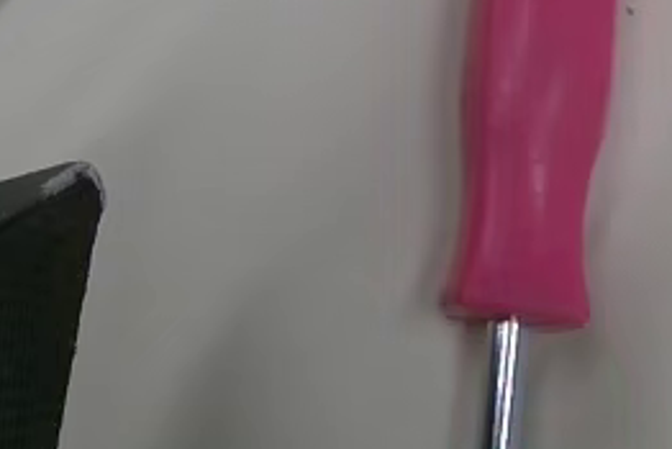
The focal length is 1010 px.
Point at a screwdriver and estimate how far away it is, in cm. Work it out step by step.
Position in the image: (545, 127)
Edge pixels: (463, 220), (583, 232)
Apparent size = sqrt((583 - 463)**2 + (232 - 220)**2) = 121 px
Actual size ~ 1.5 cm
Distance = focal length * actual size / apparent size = 1010 * 1.5 / 121 = 12.5 cm
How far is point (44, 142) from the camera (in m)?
0.134
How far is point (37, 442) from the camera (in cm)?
8.2
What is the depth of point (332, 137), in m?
0.137
